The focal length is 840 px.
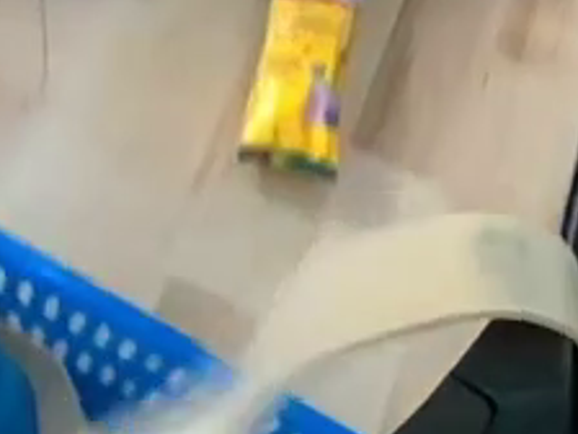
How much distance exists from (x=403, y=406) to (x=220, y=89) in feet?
0.417

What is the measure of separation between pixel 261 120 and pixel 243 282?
0.176 ft

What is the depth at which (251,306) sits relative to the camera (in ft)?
0.936

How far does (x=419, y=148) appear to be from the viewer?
32.0cm

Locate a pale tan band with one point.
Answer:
(406, 280)

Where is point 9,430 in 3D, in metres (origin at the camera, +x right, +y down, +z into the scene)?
(-0.074, 0.058, 0.255)

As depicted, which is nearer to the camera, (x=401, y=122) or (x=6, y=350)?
(x=6, y=350)

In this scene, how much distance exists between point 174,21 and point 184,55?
0.042 feet

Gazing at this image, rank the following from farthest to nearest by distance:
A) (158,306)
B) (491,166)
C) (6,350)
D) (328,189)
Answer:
(491,166)
(328,189)
(158,306)
(6,350)

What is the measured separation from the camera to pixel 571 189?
338 millimetres

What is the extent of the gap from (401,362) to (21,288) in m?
0.129

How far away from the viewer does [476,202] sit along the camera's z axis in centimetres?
32.1

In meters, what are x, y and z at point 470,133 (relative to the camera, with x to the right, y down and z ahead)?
(0.073, -0.034, 0.330)

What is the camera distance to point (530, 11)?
1.168 feet

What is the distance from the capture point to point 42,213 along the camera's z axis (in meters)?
0.276

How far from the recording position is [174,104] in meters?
0.296

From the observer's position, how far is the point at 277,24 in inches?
11.63

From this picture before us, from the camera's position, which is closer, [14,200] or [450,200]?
[14,200]
